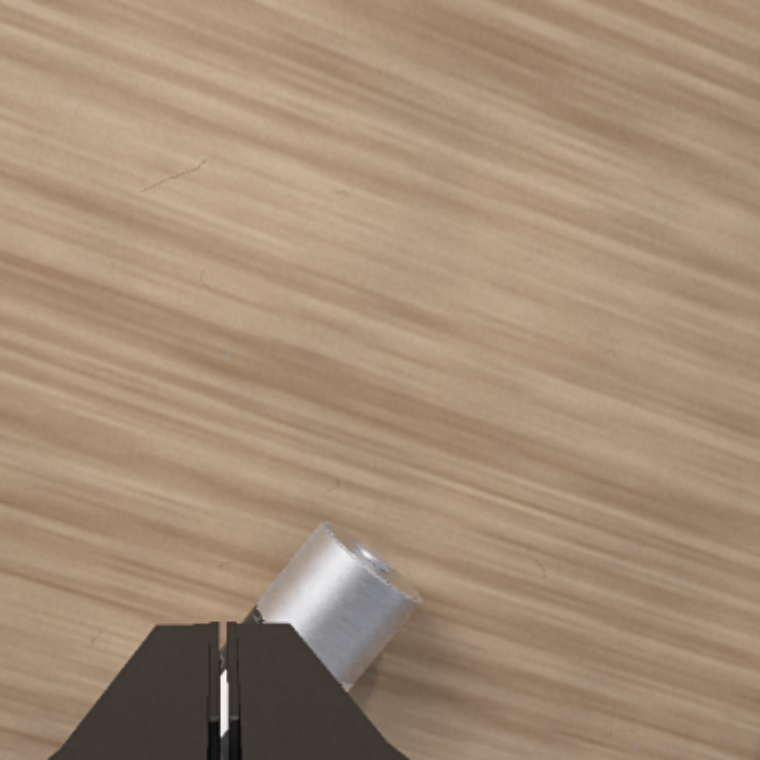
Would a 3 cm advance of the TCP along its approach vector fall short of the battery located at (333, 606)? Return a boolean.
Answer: true
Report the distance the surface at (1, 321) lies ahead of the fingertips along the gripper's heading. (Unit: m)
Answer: 0.083 m
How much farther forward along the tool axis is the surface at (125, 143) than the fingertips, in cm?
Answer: 8.6 cm
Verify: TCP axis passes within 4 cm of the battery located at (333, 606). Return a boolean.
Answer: true
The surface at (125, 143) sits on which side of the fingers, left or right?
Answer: left
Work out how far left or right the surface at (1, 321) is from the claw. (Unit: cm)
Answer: 4.4 cm to the left
